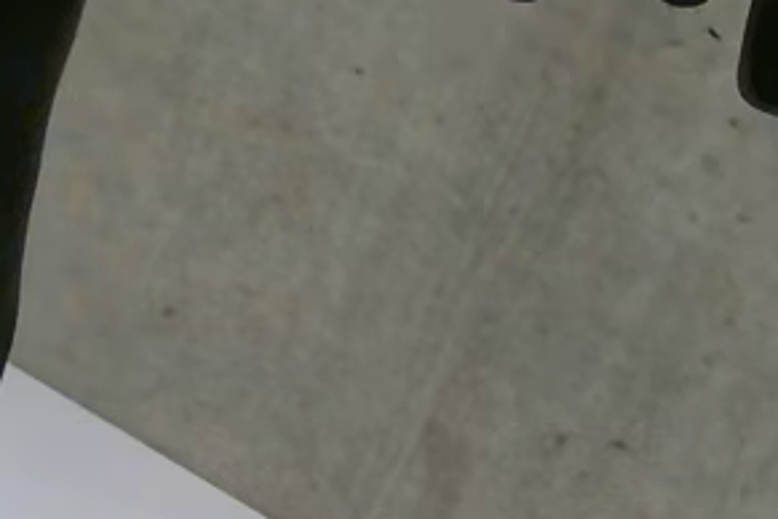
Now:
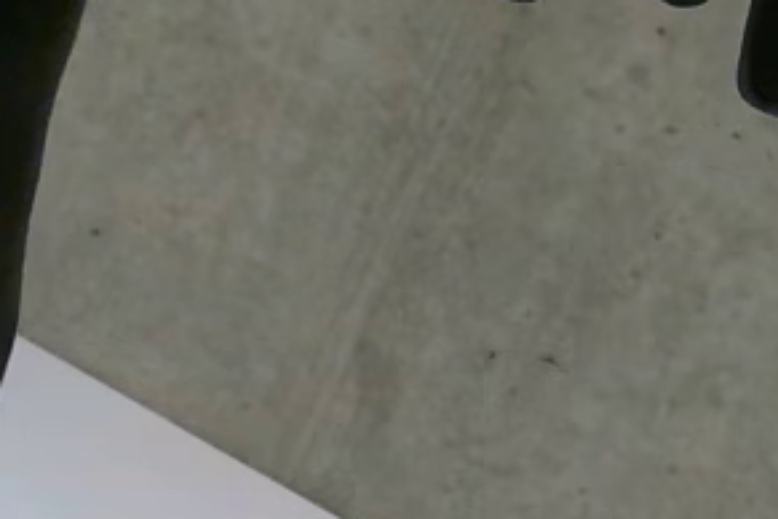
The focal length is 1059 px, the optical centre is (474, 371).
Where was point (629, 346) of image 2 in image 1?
[701, 432]
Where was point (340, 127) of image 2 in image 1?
[413, 212]
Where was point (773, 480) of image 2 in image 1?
out of view
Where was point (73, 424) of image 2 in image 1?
[144, 502]
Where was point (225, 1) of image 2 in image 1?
[303, 90]
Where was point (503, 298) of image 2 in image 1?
[574, 383]
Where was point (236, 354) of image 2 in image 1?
[305, 434]
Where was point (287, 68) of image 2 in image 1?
[362, 154]
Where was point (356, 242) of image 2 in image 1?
[427, 325]
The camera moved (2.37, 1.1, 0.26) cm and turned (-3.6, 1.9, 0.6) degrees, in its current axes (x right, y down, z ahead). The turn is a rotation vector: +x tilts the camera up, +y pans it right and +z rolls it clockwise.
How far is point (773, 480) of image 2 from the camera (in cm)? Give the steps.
Match in image 1: out of view, so can't triangulate
Depth by eye ≈ 65.4 cm
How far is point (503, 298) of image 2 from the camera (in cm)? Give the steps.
Match in image 1: (574, 383)
Lens distortion: small
Without the rotation = (574, 383) rotated by (3.6, -1.9, -0.6) degrees = (539, 316)
Shift in x = 539 - 503 = 36 px
Pixels from centre = 539 - 474 = 65 px
Depth = (focal length * move right - pixels from centre * move ahead) / shift = (1059 * 2.37 - 65 * 0.26) / 36 = (2509.83 - 16.9) / 36 = 2492.93 / 36 = 69.2 cm
